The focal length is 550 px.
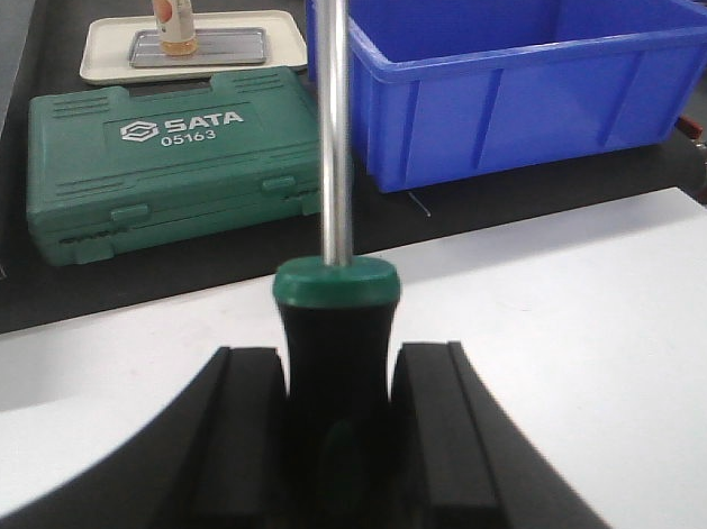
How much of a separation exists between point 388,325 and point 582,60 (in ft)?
2.08

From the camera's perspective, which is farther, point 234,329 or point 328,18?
point 234,329

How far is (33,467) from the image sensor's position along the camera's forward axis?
0.47 m

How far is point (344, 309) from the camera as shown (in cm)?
10.4

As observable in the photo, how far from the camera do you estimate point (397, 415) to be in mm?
104

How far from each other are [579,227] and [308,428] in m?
0.69

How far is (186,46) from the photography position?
0.94 meters

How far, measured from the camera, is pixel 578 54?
2.049ft

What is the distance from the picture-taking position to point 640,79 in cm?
69.3

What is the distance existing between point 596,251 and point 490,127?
200 mm

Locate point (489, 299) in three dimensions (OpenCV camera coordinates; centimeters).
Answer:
(15.2, 3.9, 62.5)

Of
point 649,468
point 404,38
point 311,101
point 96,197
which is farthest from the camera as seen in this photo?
point 404,38

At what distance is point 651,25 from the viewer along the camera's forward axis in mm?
783

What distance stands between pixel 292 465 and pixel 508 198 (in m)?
0.67

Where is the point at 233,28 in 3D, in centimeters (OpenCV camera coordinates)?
(-22.7, -44.6, 103.0)

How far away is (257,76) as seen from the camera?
2.466 ft

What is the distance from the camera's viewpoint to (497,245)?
2.265 ft

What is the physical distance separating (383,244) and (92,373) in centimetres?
34.5

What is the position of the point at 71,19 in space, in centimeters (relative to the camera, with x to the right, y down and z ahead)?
(-54.5, -47.4, 104.8)

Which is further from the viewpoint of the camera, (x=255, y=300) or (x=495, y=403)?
(x=255, y=300)

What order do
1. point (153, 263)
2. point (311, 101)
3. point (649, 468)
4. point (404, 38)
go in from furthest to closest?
point (404, 38) → point (311, 101) → point (153, 263) → point (649, 468)

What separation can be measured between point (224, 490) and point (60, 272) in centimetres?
58.4
